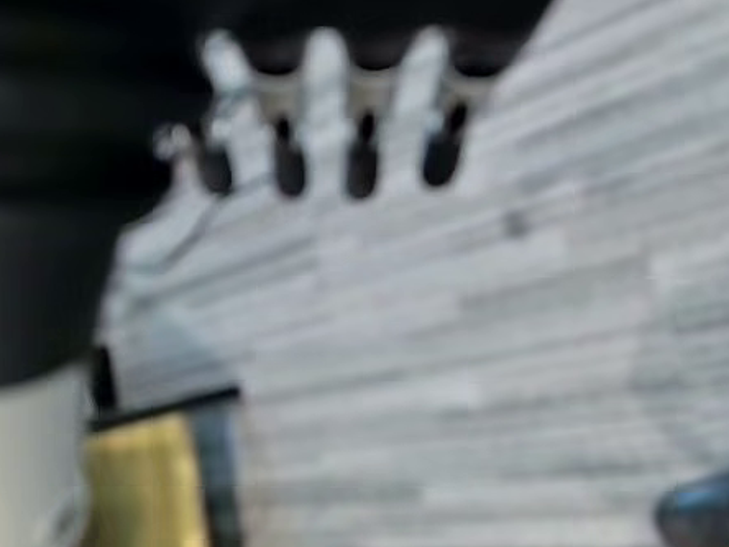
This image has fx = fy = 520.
> Point (163, 307) closer than point (61, 176)?
no
> Out of point (130, 404) and point (373, 391), which one is the farther away?
point (130, 404)
> From the camera's viewpoint, is point (71, 501) closer in than point (33, 206)?
no
> Work out how far point (304, 9) is from the camera's viewpoint. Report lengths in cm.
8.3 centimeters
> What is the distance between point (373, 391) and point (71, 501), measured point to point in cm?
54.4 centimeters
